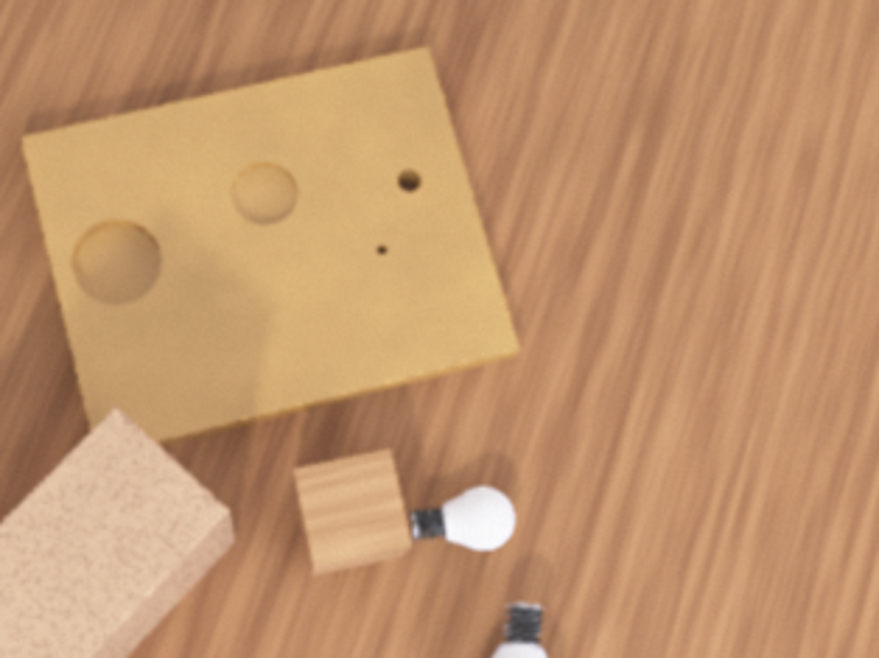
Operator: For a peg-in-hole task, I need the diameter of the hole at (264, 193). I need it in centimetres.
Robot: 3
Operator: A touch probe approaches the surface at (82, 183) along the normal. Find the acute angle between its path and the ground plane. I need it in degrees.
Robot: 90
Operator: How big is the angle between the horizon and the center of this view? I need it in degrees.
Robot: 74
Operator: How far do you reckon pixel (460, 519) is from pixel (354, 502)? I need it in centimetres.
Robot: 5
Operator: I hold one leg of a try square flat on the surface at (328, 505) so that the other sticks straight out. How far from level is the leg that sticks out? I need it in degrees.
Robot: 90
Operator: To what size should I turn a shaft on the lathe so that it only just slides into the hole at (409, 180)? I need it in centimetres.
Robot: 1
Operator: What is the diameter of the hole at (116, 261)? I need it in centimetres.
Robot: 4
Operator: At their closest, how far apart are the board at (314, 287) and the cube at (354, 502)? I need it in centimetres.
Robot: 3
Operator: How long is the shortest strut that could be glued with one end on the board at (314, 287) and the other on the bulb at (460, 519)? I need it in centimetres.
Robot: 5
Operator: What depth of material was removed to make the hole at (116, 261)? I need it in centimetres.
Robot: 1
